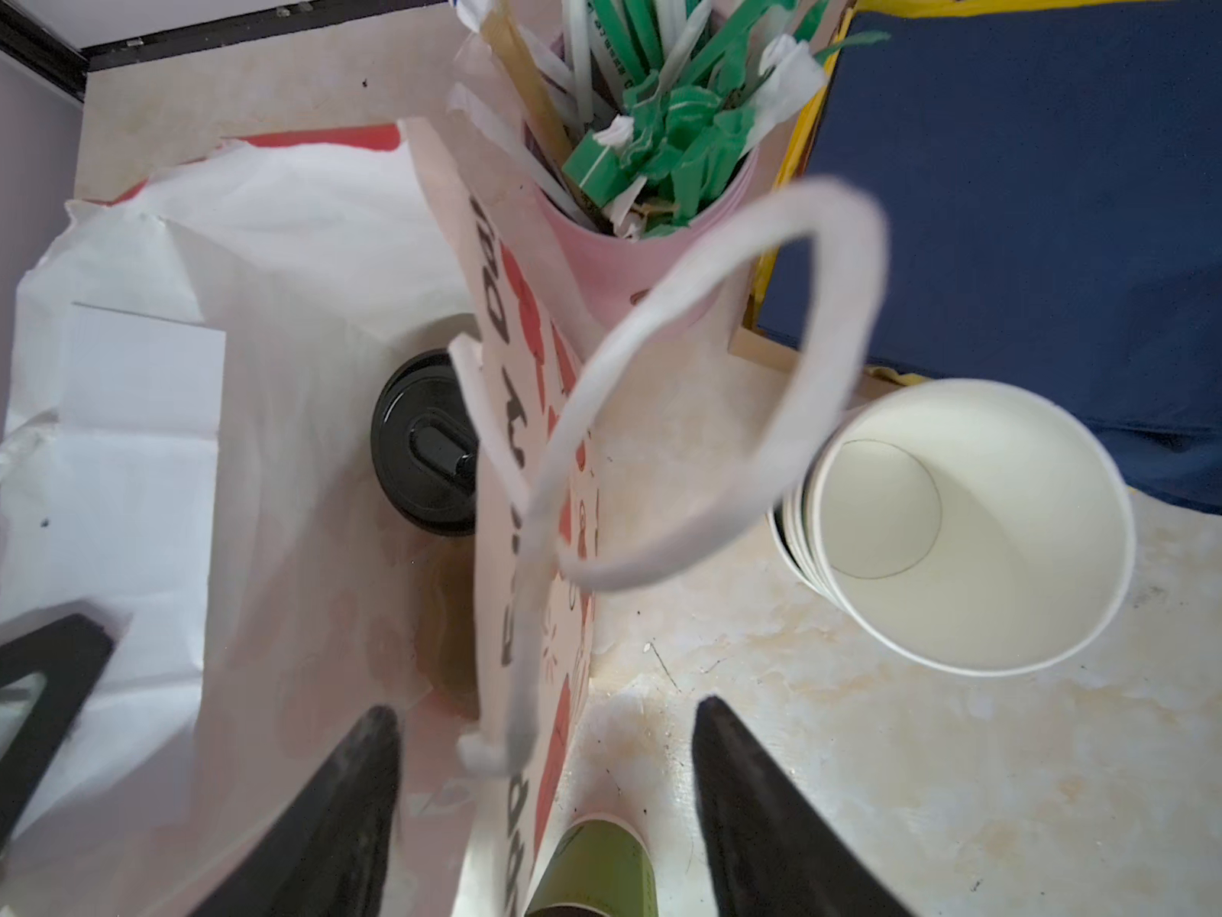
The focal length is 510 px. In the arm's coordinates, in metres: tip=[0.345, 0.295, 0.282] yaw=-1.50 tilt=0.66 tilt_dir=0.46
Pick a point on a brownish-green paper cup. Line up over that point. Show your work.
Brownish-green paper cup: at (597, 876)
Spot straight below the gripper: (648, 567)
Offset right in the image ~ -0.027 m
Offset up in the image ~ -0.147 m
Image right, in the arm's axes = (cos(yaw), sin(yaw)) = (cos(-1.50), sin(-1.50)) = (0.071, -0.997)
Image up, in the arm's axes = (-sin(yaw), cos(yaw)) = (0.997, 0.071)
Move = offset right * image right + offset up * image up = -0.027 * (0.071, -0.997) + (-0.147) * (0.997, 0.071) = (-0.148, 0.016) m
Goal = tip + move = (0.345, 0.295) + (-0.148, 0.016) = (0.197, 0.311) m
Distance to move = sqrt((-0.148)**2 + 0.016**2) = 0.149 m
Lined up to begin with (within 0.02 m)? 0.149 >= 0.02, so no
